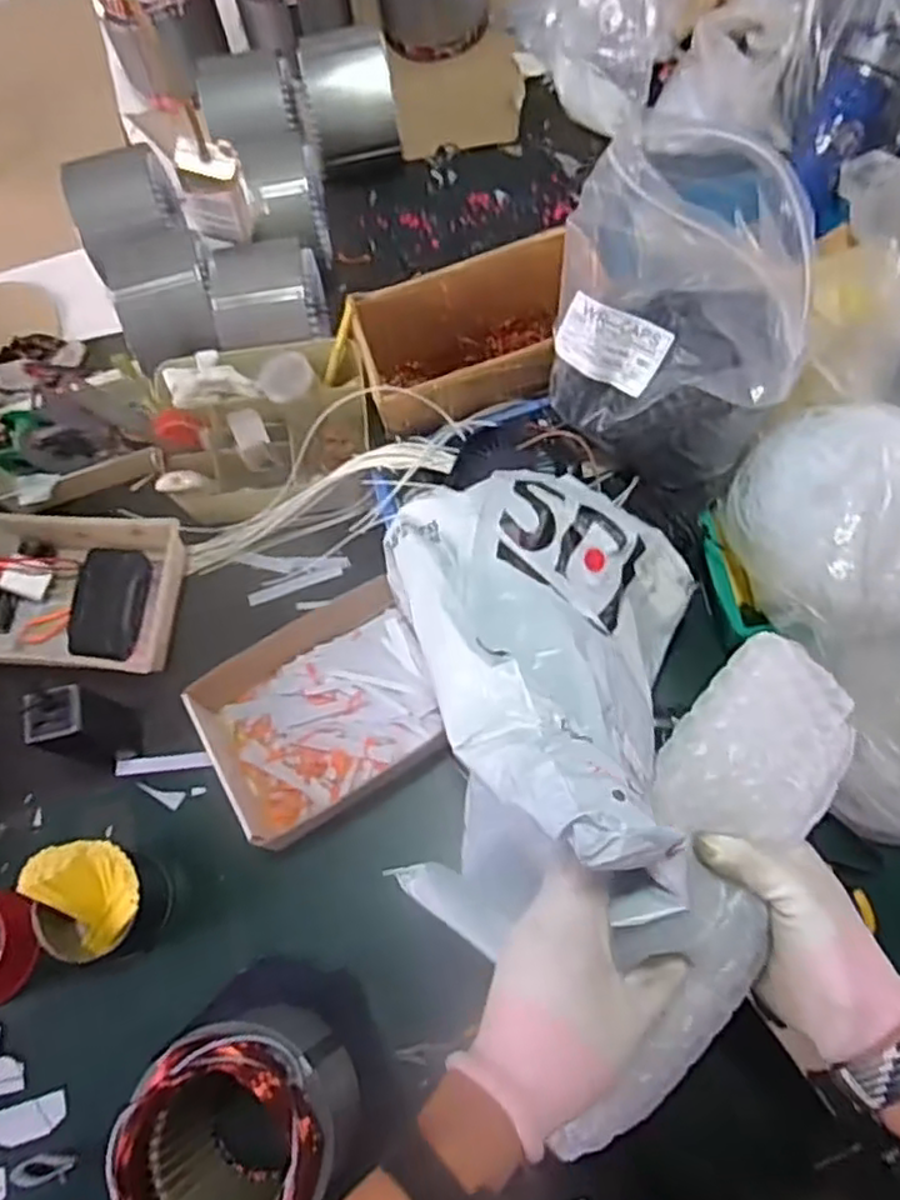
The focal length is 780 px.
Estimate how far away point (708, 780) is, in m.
0.433
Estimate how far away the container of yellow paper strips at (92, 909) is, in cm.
72.3
